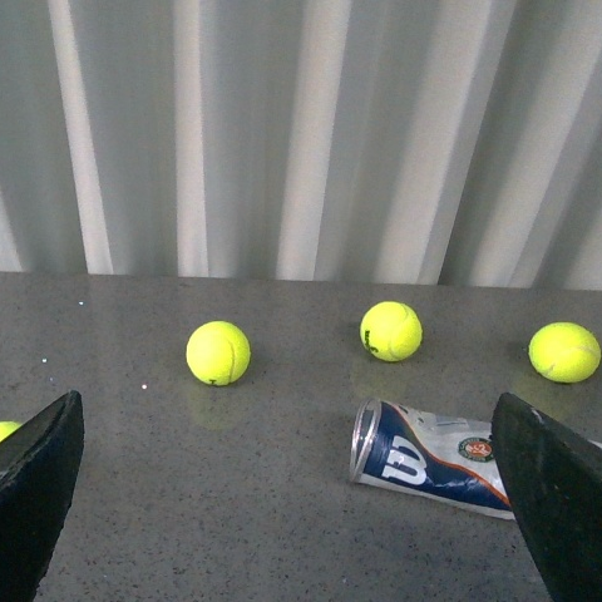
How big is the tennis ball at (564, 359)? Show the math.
Actual size: about 6.5 cm
Edge pixels: (564, 322), (564, 381)
Size in the image = 381 - 322 = 59 px
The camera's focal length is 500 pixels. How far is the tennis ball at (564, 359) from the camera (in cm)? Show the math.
Distance from the camera = focal length * actual size / size in the image = 500 * 6.5 / 59 = 55.1 cm
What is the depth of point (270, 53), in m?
0.595
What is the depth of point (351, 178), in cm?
67.2
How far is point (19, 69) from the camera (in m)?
0.604
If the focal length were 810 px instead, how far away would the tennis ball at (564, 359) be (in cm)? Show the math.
Distance from the camera = focal length * actual size / size in the image = 810 * 6.5 / 59 = 89.2 cm
